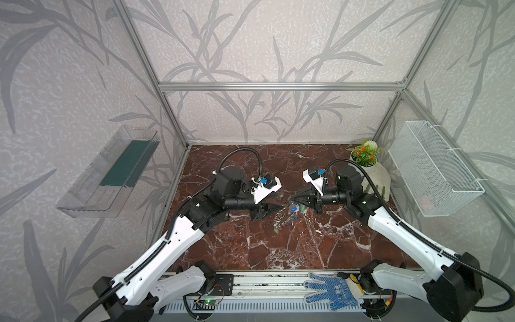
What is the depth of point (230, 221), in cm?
92.0
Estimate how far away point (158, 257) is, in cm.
41.3
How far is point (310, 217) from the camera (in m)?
0.934
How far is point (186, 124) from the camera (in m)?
1.164
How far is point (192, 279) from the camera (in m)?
0.592
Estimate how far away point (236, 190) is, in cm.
52.4
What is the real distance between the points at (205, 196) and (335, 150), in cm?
91.0
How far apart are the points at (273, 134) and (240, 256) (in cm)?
71.3
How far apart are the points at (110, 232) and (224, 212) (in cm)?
51.8
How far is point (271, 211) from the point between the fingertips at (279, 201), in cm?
4.6
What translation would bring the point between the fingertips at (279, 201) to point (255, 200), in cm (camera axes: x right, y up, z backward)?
-7.3, 1.6, 6.9
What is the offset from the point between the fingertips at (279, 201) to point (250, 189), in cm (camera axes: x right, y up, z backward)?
-9.3, 4.2, 2.3
